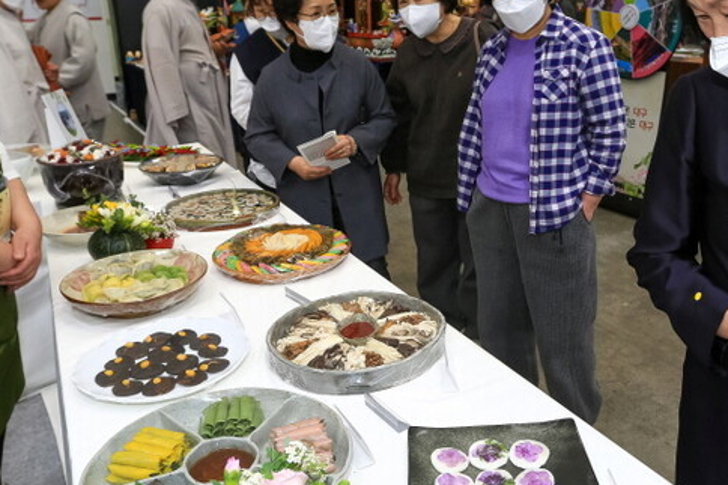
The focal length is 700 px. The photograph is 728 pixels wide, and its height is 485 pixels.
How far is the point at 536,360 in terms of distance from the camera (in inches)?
111

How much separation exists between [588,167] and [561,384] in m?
0.73

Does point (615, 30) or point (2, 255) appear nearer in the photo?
point (2, 255)

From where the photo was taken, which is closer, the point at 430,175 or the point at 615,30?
the point at 430,175

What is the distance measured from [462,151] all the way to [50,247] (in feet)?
4.39

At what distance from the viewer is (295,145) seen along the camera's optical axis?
2652mm

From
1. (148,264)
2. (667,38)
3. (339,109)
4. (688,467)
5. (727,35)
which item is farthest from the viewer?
(667,38)

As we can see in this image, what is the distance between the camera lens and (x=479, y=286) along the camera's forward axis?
2.47 meters

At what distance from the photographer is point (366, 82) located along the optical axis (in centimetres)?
266

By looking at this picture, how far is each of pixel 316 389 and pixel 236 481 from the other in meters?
0.65

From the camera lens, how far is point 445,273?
3.06 m

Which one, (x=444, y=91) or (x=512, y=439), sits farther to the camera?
(x=444, y=91)

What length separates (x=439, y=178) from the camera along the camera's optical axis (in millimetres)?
2792

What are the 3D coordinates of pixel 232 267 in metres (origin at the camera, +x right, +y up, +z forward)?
(-0.33, -0.06, 1.89)

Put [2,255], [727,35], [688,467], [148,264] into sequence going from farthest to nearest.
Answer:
[148,264]
[2,255]
[688,467]
[727,35]

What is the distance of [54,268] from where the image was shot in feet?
6.95

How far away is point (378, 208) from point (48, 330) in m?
1.38

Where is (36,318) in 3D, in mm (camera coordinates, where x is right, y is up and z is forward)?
(-1235, -287, 2871)

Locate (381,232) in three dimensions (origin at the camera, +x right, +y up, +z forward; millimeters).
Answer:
(81, 42, 2764)

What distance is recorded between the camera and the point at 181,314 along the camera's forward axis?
1754 millimetres

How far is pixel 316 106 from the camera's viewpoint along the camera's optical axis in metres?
2.60

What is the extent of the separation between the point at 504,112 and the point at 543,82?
0.19 meters

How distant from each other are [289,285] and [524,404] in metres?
0.78
